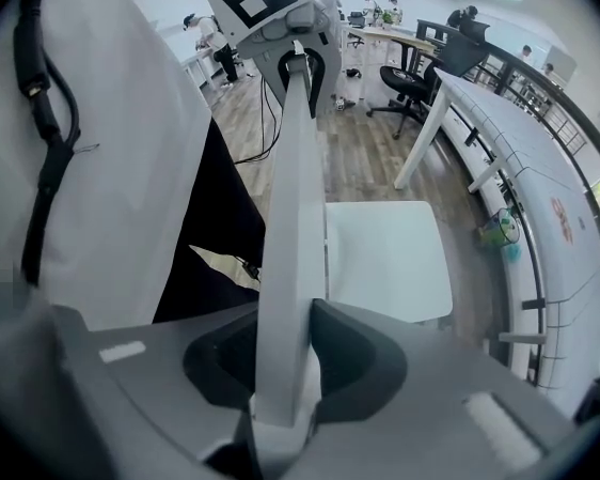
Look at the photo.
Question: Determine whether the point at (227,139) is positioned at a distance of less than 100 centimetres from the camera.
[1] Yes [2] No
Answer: 2

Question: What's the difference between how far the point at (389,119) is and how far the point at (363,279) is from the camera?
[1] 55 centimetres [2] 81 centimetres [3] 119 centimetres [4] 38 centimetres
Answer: 2

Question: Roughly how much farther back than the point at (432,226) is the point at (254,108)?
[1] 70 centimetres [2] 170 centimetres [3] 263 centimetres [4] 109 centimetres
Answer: 4

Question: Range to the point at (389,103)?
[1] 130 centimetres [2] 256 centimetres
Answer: 1

